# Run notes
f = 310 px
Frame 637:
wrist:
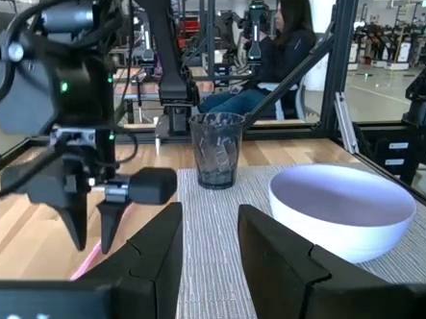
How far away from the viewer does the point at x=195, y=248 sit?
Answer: It's roughly 39.3 centimeters from the lens.
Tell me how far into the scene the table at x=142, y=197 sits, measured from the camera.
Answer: About 30.7 centimeters from the camera.
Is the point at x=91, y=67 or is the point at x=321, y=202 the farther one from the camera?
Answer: That's the point at x=321, y=202.
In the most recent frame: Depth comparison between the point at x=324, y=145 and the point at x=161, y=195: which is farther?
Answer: That's the point at x=324, y=145.
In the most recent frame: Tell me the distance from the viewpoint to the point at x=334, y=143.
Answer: Depth: 82.6 centimeters.
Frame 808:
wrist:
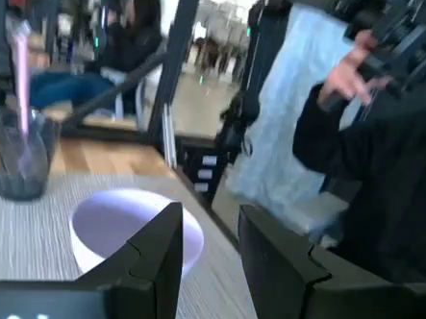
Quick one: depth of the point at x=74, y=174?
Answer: Close to 58.1 centimeters.
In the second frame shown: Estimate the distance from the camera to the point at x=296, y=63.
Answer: Looks like 252.2 centimeters.
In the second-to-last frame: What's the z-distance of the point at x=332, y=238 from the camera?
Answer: Looks like 31.6 centimeters.
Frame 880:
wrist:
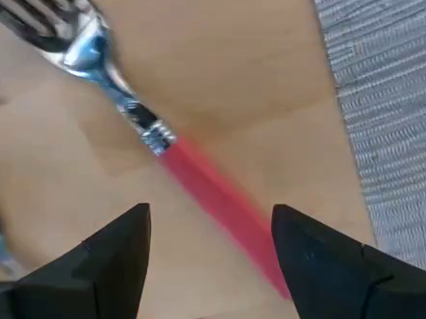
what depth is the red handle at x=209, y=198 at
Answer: The red handle at x=209, y=198 sits about 14.8 centimeters away.
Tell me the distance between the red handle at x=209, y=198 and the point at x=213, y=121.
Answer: That's roughly 3.8 centimeters.
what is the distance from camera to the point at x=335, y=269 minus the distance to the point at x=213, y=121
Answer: Around -6.1 centimeters, I think.
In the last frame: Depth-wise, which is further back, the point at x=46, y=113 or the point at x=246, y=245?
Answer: That's the point at x=246, y=245.
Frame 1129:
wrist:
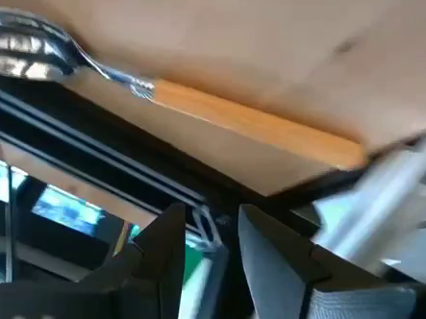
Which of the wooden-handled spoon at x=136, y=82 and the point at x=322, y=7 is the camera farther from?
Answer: The more distant is the wooden-handled spoon at x=136, y=82.
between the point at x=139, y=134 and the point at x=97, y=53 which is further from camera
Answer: That would be the point at x=139, y=134.
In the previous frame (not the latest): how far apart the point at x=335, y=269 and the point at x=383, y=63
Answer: Approximately 8.5 centimeters.
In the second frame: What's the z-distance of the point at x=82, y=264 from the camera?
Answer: Its depth is about 31.7 centimeters.
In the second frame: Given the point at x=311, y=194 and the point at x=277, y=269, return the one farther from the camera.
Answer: The more distant is the point at x=311, y=194.
